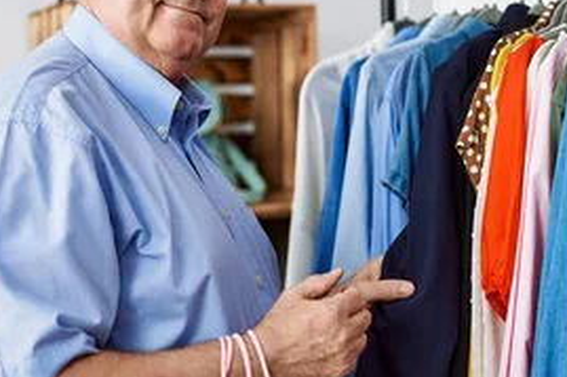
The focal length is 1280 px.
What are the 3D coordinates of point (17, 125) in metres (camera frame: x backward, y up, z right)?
(-1.26, 0.06, -0.26)

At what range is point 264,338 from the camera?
1.30 meters

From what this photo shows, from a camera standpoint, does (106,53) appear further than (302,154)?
No

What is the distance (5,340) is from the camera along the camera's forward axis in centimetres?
120

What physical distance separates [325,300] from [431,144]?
586mm

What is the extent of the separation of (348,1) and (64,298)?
240 centimetres

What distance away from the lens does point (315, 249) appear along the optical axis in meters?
2.29

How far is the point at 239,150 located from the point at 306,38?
34 centimetres

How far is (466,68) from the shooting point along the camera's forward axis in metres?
1.90

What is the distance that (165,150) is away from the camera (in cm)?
141

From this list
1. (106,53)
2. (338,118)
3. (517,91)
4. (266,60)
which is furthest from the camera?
(266,60)

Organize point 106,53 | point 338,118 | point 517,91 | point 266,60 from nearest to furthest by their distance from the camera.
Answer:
point 106,53 < point 517,91 < point 338,118 < point 266,60

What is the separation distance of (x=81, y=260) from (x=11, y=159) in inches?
4.8

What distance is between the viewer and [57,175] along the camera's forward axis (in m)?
1.25

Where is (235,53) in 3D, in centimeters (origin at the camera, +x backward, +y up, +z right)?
(-322, 34, -12)

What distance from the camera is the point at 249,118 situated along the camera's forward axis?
3258 millimetres

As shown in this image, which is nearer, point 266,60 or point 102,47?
point 102,47

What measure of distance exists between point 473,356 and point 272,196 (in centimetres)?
141

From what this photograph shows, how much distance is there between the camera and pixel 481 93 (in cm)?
181

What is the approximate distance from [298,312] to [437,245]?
20.6 inches

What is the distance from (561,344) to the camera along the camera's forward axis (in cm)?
152

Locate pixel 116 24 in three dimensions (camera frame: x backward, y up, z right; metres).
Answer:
(-1.46, 0.19, -0.19)

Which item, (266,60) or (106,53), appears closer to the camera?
(106,53)
